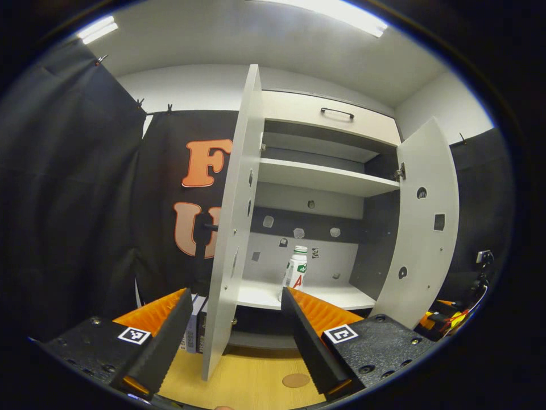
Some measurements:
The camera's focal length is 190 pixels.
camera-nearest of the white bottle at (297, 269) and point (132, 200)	The white bottle at (297, 269).
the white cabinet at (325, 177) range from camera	21.8 in.
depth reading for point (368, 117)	20.4 in.
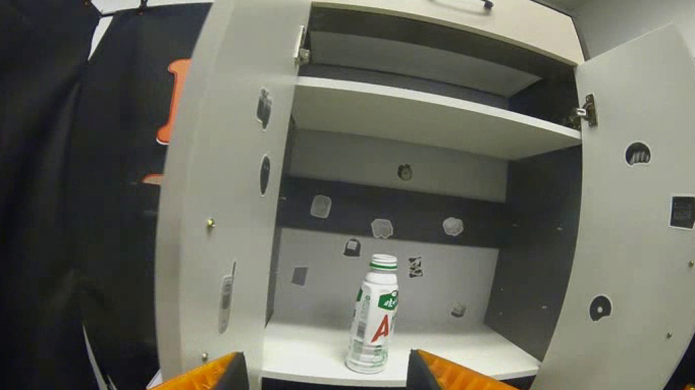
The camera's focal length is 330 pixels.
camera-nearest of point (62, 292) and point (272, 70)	Point (272, 70).
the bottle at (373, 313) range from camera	15.8 in.
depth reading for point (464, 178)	26.6 in.
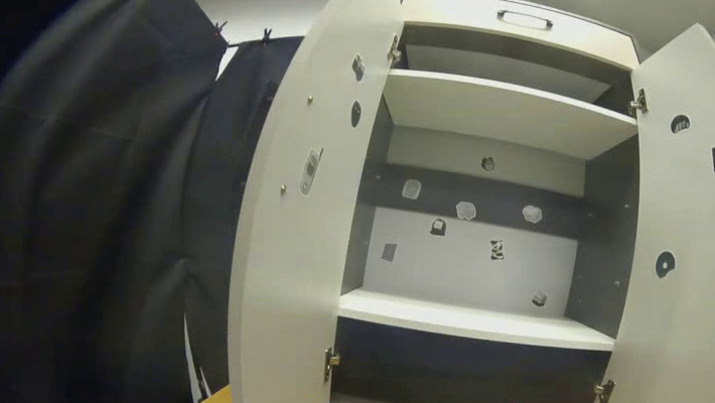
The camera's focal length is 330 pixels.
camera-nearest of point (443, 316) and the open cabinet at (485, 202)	Point (443, 316).
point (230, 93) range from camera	38.9 in.
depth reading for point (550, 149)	25.9 in.
